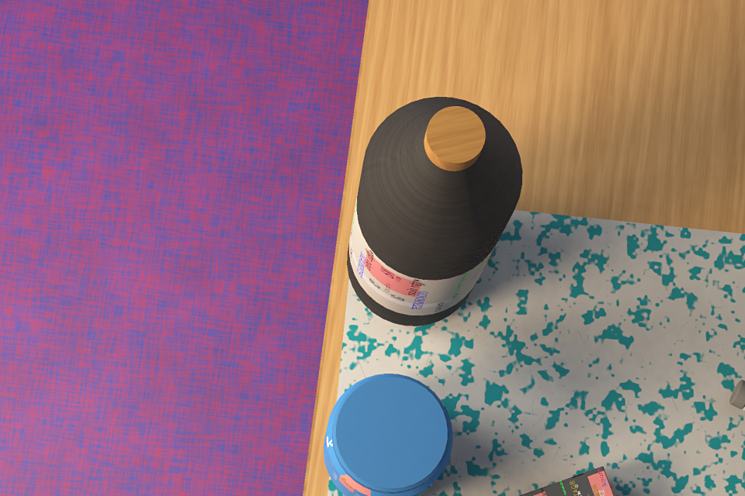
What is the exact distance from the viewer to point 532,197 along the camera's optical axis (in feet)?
4.14

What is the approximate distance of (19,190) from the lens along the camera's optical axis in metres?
1.88

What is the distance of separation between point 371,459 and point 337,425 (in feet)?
0.10

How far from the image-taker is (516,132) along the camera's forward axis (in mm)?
1272

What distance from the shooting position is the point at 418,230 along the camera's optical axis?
1.00 metres

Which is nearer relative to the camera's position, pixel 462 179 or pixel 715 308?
pixel 462 179

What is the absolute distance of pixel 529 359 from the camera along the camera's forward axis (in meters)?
1.24

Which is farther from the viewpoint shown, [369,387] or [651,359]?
[651,359]

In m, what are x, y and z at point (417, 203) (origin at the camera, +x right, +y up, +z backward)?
(0.024, 0.024, -0.989)

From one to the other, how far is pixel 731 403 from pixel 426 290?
244mm

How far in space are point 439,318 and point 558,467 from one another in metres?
0.12

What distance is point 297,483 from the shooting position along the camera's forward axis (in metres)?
1.83

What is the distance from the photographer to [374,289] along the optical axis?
3.848 ft

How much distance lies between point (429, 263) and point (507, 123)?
256mm

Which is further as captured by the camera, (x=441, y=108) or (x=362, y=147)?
(x=362, y=147)

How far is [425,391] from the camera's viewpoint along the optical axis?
1.13m

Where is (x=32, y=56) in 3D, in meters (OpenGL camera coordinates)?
(-0.348, 0.196, -1.910)

